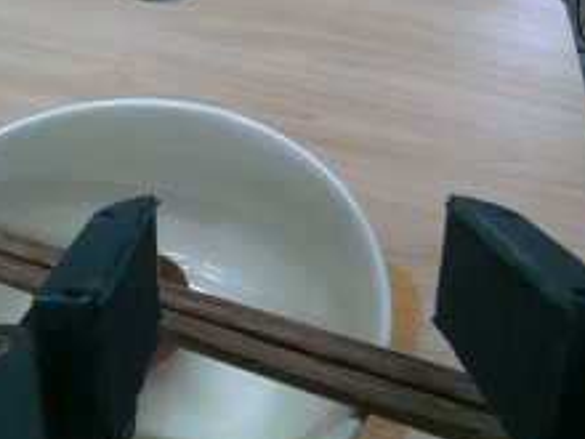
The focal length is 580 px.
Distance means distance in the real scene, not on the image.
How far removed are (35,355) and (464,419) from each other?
6.5cm

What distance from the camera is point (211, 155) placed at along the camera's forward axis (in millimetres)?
173

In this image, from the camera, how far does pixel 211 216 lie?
0.600ft

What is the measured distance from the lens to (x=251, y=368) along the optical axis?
0.12 m

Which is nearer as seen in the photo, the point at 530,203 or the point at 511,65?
the point at 530,203

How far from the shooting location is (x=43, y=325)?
6.6 cm

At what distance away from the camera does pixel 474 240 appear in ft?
0.30

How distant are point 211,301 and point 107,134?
8.1 cm

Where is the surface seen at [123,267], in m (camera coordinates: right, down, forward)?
(-0.022, 0.006, 0.075)

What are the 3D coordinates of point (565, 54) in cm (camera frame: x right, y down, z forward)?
(15.5, -9.4, 33.7)

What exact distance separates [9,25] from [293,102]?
0.531 ft

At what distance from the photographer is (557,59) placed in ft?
1.09

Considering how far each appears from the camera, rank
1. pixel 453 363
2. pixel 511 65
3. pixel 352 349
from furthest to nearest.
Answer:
pixel 511 65, pixel 453 363, pixel 352 349

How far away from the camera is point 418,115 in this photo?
0.940 ft

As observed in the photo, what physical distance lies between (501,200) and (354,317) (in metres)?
0.14

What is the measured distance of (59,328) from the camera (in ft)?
0.22

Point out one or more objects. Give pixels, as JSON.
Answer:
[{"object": "brown wooden spoon", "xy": [171, 280]}]

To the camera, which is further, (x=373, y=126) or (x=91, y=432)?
(x=373, y=126)
